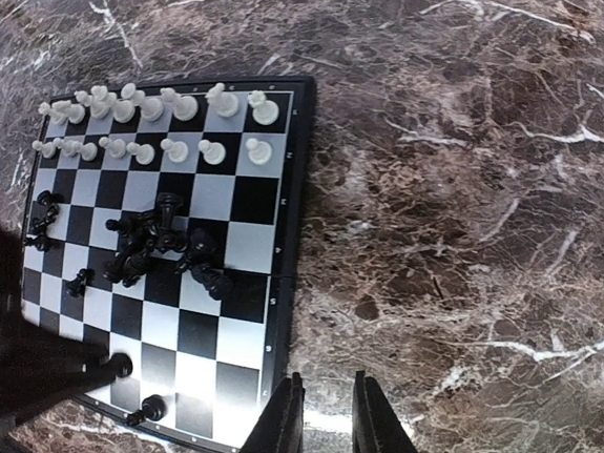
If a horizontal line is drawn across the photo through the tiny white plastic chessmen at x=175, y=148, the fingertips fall below it.
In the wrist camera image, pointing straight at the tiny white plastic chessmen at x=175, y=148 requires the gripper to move up.
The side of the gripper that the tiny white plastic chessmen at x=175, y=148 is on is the left.
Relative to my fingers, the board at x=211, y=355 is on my left.
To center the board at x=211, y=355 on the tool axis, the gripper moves 79 mm to the left and 99 mm down.
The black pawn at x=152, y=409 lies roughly 196 mm from the fingertips.
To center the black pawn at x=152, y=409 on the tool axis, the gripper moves 126 mm to the left and 135 mm down.
